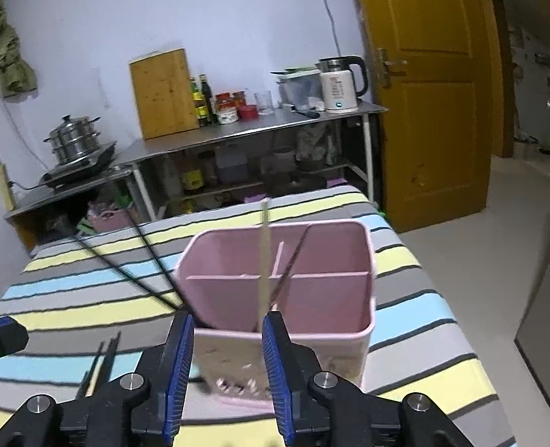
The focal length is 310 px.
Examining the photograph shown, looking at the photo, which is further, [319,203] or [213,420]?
[319,203]

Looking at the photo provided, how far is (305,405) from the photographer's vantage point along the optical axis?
0.233 feet

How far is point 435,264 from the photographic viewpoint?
140.3 cm

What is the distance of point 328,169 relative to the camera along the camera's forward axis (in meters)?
1.57

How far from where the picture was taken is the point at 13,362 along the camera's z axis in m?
0.30

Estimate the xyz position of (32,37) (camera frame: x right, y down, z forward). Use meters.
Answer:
(-1.291, -1.100, 1.120)

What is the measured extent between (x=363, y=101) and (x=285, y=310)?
4.431 ft

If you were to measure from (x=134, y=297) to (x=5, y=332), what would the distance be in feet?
0.99

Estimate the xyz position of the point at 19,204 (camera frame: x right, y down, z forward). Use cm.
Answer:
(-124.4, -11.9, 115.6)

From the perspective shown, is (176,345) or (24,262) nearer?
(176,345)

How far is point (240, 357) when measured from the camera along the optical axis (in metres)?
0.21

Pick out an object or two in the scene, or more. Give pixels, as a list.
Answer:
- pale wooden chopstick (264, 258)
- pink utensil holder (329, 334)

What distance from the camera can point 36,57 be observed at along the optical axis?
118.4 cm

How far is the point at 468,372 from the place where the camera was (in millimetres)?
233

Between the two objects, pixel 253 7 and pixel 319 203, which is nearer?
pixel 319 203

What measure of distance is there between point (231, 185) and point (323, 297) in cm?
139.6

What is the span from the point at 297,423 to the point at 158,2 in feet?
5.81

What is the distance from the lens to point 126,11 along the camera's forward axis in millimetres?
1220
